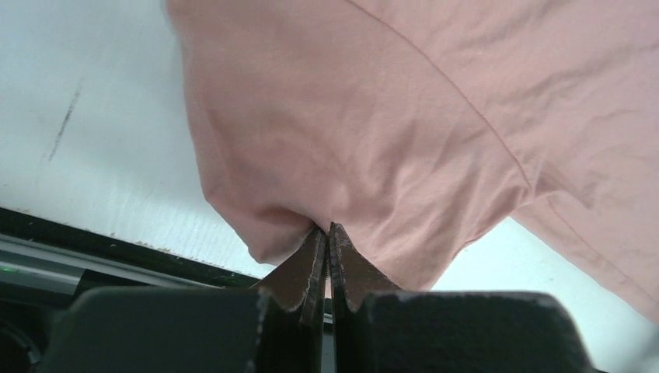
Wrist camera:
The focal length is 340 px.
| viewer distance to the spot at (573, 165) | 22.0 centimetres |
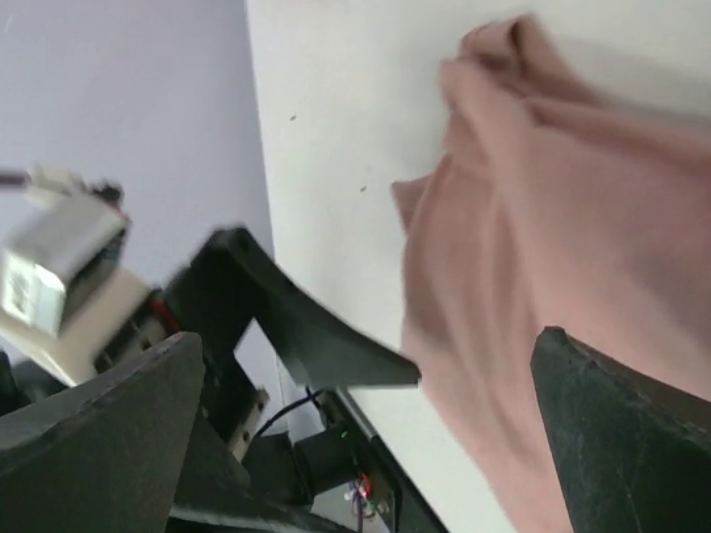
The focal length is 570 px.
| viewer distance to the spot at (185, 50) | 68.1 centimetres |
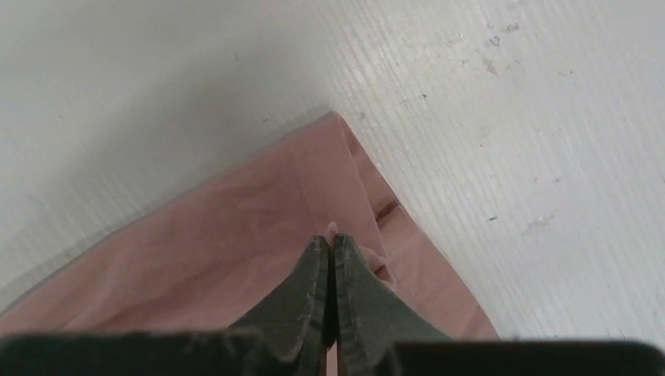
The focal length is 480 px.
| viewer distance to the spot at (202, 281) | 23.3 centimetres |
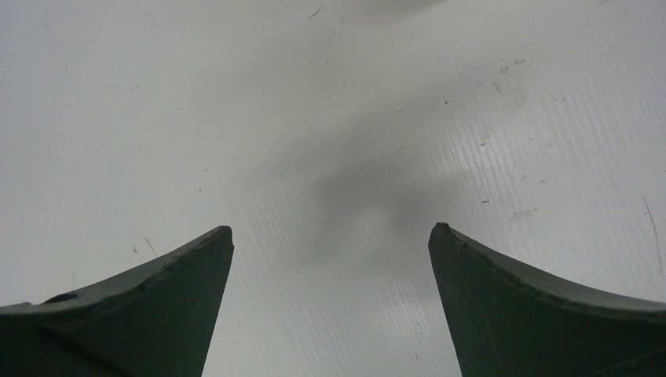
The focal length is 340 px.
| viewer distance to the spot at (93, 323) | 6.3 centimetres |
